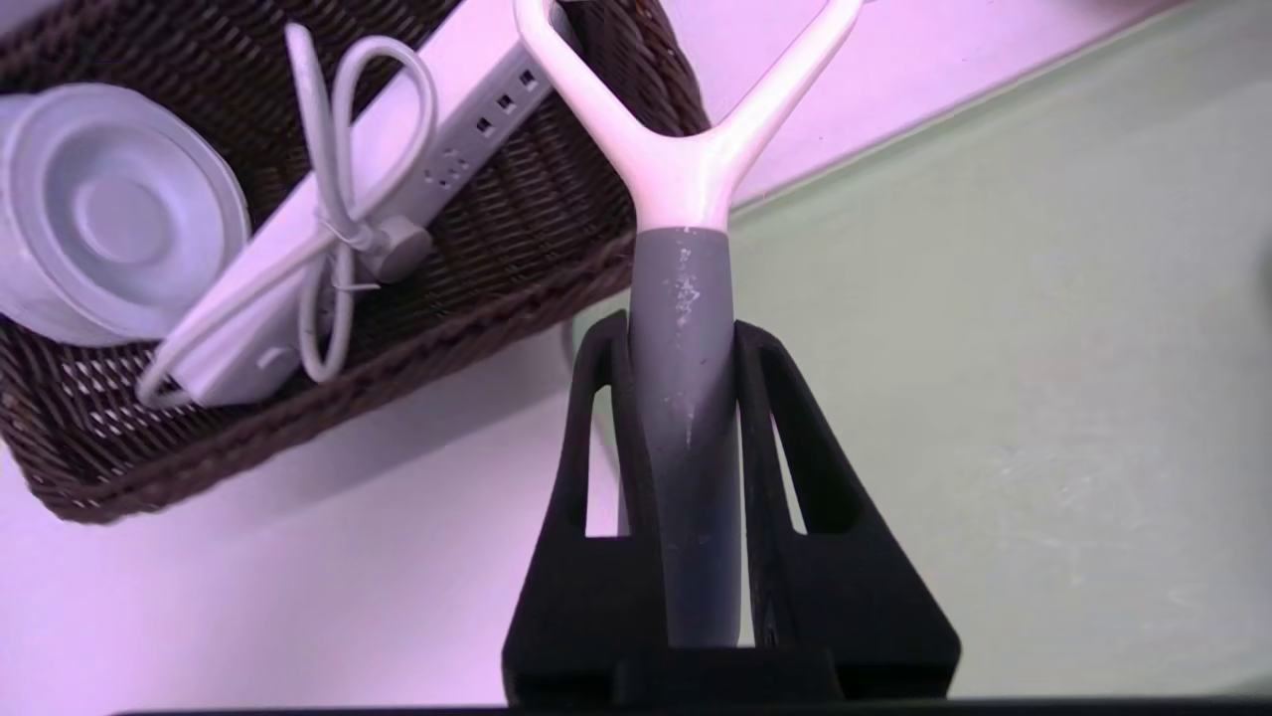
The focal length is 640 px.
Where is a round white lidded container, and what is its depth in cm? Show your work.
Position in the image: (110, 215)
Edge pixels: (125, 89), (125, 341)
Size in pixels = 341 - 89 = 252 px
True size ≈ 10.3 cm
Depth = focal length × true size / size in pixels = 640 × 10.3 / 252 = 26.2 cm
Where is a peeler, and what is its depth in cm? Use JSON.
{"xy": [685, 299], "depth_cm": 11.8}
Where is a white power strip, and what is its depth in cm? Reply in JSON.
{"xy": [397, 189], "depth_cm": 25.8}
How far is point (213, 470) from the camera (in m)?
0.248
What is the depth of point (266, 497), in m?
0.349
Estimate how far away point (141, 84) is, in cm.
27.4
